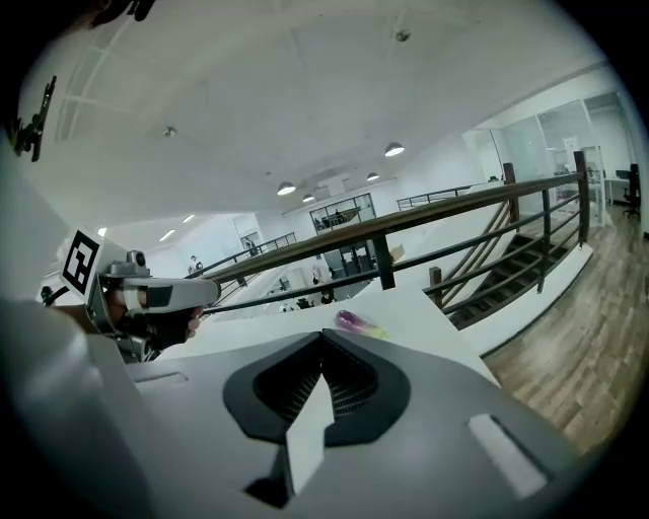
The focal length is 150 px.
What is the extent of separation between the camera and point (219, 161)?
2724 mm

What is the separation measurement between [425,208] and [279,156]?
430.1cm

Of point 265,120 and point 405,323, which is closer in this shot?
point 405,323

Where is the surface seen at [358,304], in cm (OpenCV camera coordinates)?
(12.6, 17.5, 54.3)

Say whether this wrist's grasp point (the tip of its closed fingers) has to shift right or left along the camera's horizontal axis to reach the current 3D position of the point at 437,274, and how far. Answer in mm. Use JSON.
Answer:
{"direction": "right", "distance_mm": 1770}

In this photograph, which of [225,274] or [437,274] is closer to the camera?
[225,274]

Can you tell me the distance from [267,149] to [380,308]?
13.803 ft

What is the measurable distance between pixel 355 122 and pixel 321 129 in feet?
3.045

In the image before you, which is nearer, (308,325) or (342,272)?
(308,325)

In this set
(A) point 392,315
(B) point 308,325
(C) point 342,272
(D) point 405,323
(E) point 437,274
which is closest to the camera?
(D) point 405,323

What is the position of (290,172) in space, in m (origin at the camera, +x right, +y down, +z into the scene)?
(-1.131, -2.824, 4.670)

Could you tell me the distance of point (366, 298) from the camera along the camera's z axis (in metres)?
0.556

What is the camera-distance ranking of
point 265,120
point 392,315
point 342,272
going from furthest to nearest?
1. point 342,272
2. point 265,120
3. point 392,315

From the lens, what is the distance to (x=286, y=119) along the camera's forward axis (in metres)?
2.501

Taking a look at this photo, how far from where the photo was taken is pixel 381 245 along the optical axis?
2.066 ft

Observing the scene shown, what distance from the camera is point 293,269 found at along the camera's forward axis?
344.56 inches

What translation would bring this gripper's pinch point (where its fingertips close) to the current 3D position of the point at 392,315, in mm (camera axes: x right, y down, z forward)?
(211, 122, 311)

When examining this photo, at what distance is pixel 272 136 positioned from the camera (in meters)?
2.829

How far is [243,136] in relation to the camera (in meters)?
2.451

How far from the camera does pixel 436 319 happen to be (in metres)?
0.331

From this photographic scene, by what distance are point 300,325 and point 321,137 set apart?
458.8cm

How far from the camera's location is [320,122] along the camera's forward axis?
2919mm

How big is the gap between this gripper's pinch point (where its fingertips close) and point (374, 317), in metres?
0.397

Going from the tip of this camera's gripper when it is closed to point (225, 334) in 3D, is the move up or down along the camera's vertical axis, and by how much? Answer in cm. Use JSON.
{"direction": "down", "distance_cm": 31.6}

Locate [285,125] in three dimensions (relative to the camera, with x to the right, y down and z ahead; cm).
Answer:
(-84.7, -288.1, 266.6)

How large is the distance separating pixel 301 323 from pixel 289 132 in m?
4.020

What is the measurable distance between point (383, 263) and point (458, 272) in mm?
2561
